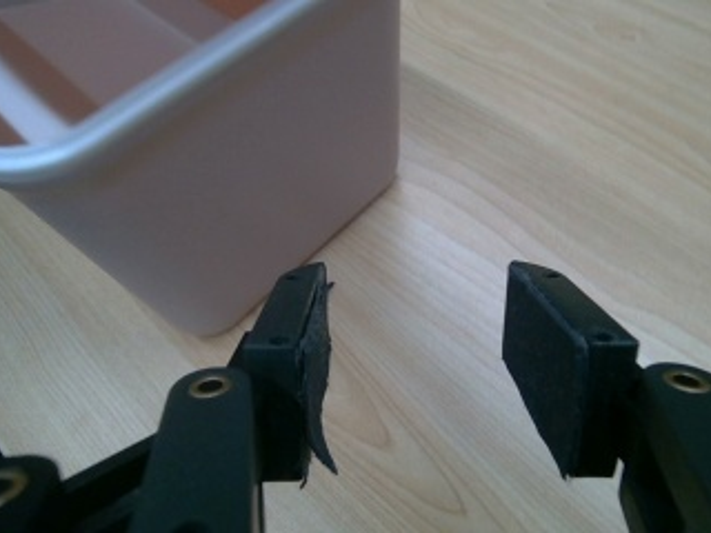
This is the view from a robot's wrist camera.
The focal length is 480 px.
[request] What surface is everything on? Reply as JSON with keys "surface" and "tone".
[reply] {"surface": "wood-grain tabletop", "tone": "light"}
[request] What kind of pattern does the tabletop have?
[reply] Light wood grain
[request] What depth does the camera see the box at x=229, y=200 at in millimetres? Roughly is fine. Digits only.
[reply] 178
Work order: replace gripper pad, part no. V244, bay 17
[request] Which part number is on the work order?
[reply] V244
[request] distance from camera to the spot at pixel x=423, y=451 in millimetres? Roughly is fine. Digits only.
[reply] 199
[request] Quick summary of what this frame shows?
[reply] A black two-jaw gripper is open over a light wood-grain surface, next to a pinkish open-top bin with a rounded rim.
